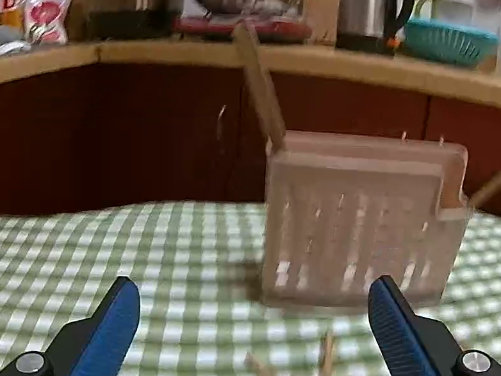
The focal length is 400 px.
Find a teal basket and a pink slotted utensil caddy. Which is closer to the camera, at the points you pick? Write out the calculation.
Teal basket: at (451, 42), depth ~ 85.7 cm
Pink slotted utensil caddy: at (361, 225), depth ~ 30.5 cm
Comparison: 30.5 < 85.7
Closer to the camera: pink slotted utensil caddy
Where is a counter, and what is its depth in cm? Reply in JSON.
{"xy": [384, 74], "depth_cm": 66.7}
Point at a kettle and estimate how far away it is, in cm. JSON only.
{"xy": [374, 7], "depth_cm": 81.7}
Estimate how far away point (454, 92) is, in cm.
63.6
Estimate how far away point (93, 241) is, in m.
0.43
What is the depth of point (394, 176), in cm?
28.6
